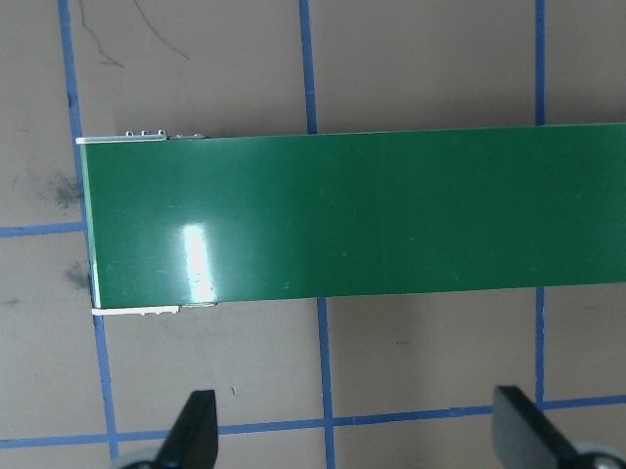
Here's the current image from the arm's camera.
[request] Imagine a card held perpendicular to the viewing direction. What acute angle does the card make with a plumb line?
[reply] 84 deg
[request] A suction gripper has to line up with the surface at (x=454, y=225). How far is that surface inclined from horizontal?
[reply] 1 deg
